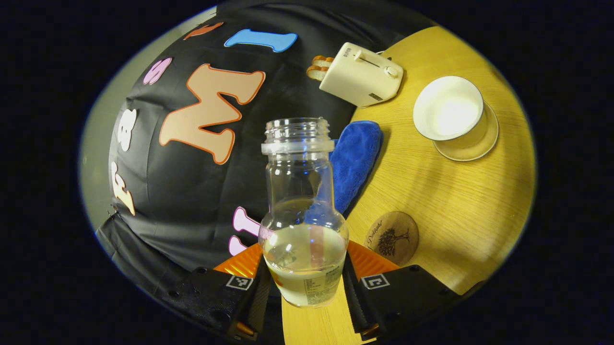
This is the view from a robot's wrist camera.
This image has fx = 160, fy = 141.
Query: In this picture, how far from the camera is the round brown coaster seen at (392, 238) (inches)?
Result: 5.5 inches
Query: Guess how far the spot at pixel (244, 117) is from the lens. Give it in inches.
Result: 17.3 inches
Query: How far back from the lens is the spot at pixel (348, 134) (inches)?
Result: 12.4 inches
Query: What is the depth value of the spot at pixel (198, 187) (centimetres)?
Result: 46.6 centimetres
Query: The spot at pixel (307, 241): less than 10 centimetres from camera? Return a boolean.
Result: true
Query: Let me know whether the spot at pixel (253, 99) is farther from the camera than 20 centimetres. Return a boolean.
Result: true
